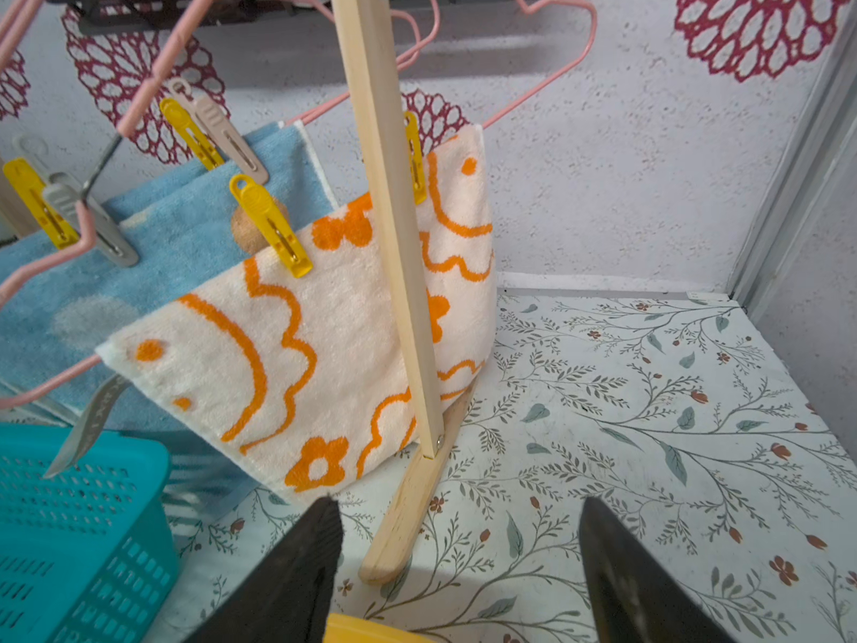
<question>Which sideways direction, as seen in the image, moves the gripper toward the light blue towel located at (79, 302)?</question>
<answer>left</answer>
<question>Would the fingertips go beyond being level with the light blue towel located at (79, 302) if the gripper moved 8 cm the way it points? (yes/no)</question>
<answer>no</answer>
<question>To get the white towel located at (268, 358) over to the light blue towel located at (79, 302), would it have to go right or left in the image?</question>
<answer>left</answer>
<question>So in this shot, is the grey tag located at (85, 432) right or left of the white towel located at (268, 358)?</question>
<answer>left</answer>
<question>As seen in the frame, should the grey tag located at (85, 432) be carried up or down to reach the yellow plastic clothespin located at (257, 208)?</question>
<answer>up</answer>
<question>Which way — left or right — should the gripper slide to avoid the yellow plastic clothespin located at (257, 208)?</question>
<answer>right</answer>
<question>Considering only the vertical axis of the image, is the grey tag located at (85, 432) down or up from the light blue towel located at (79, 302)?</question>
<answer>down</answer>
